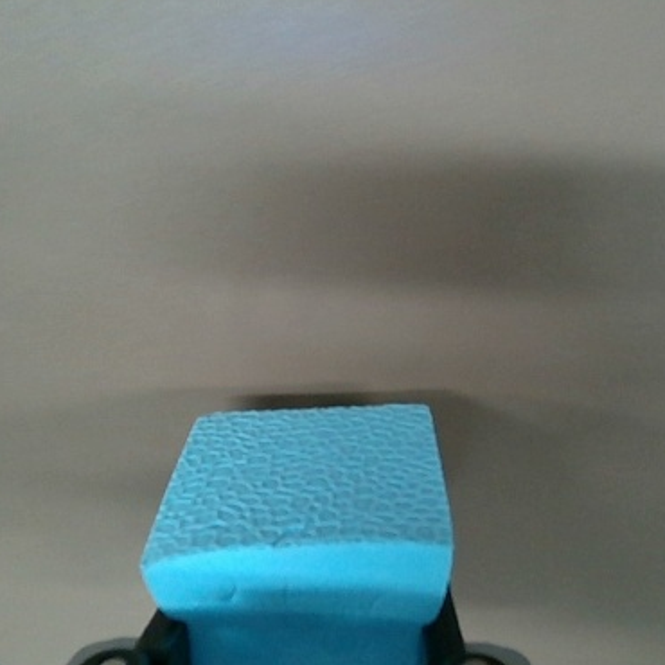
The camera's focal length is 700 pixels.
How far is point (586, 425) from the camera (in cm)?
20.4
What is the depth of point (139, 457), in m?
0.21
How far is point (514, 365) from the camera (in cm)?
19.8
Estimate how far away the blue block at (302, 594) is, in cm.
13.3
